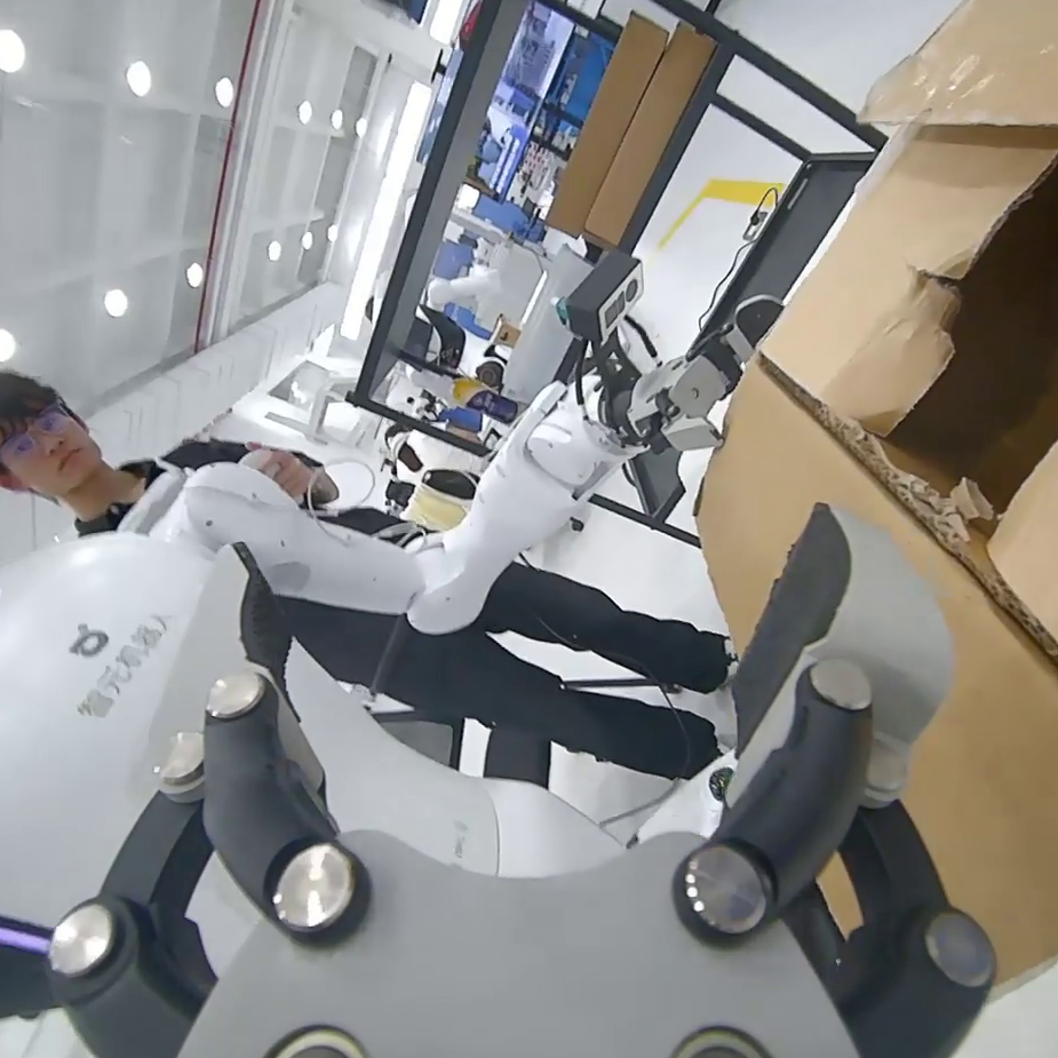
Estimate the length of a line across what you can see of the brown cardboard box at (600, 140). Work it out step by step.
Real size ~ 31.0 cm
Opposite edges: (561, 230), (652, 22)
Size in pixels = sqrt((652 - 561)**2 + (230 - 22)**2) = 227 px
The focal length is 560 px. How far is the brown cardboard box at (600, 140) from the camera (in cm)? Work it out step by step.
Distance from the camera = focal length * real size / size in pixels = 560 * 31.0 / 227 = 76.5 cm
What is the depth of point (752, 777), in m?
0.074
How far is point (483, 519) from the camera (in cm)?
66.7
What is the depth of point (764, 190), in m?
2.056
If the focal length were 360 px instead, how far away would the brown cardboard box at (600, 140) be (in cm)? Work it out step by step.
Distance from the camera = focal length * real size / size in pixels = 360 * 31.0 / 227 = 49.2 cm
